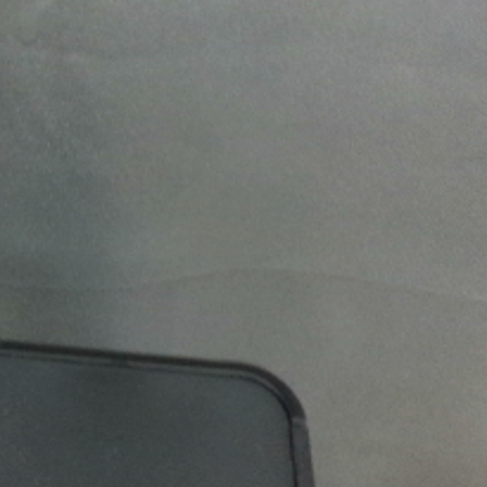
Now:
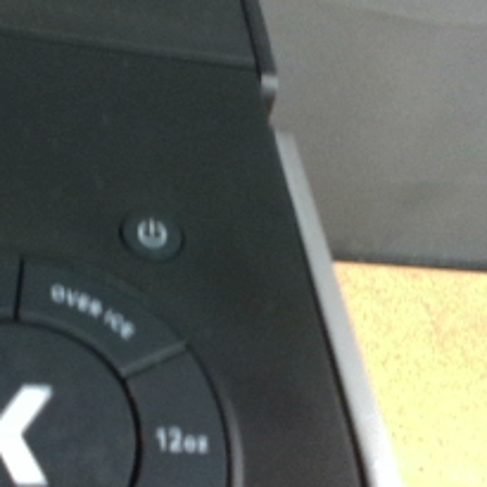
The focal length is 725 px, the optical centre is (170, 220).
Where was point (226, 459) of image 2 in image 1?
out of view
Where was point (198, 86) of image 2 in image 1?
out of view
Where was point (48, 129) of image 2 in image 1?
out of view
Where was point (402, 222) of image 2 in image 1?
out of view
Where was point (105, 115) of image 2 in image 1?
out of view
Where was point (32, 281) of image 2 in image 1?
out of view
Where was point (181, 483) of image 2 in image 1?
out of view
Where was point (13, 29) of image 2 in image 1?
out of view
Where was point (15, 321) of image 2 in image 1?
out of view
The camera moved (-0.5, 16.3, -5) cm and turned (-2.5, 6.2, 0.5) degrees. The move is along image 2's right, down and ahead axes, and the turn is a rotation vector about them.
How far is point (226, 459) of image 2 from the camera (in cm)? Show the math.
Match in image 1: out of view, so can't triangulate
Depth ~ 10.9 cm
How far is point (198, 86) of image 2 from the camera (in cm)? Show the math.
Match in image 1: out of view, so can't triangulate
Depth ~ 17.7 cm
